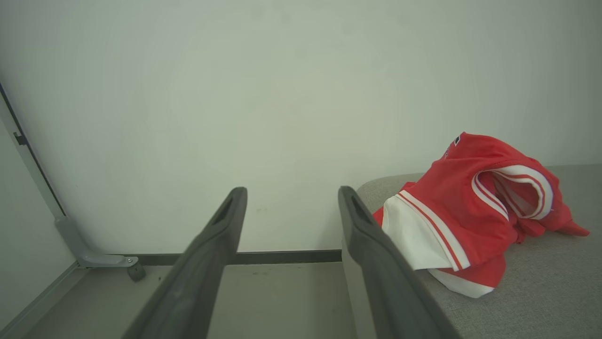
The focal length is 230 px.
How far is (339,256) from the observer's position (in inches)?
29.30

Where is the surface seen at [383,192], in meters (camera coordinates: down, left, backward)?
(0.007, -0.172, -0.478)

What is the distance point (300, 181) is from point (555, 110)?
2.053 feet

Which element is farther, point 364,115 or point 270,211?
point 270,211

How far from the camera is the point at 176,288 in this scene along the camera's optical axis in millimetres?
65

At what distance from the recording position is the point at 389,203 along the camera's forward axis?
0.367m

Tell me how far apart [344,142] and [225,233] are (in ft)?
1.725

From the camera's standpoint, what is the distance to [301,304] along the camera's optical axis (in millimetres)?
637

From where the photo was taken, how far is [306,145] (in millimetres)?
588

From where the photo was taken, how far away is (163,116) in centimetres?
57.6

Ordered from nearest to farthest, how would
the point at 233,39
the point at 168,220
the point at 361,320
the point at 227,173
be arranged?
the point at 361,320
the point at 233,39
the point at 227,173
the point at 168,220

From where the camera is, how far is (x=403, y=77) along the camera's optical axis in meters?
0.502

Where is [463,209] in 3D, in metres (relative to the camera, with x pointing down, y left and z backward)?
(0.022, -0.175, -0.244)

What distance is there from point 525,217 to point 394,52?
1.304ft

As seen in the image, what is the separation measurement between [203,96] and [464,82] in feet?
1.953

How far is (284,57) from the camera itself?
502 mm

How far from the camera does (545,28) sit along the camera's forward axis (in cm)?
43.1

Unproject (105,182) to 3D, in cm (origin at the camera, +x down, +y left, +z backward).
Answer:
(-1.8, 57.4, -67.1)

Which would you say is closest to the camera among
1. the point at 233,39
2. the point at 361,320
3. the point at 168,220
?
the point at 361,320

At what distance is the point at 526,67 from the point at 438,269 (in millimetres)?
521

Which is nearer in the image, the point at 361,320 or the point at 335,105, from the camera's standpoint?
the point at 361,320

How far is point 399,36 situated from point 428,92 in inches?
5.39

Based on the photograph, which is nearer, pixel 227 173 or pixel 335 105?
pixel 335 105
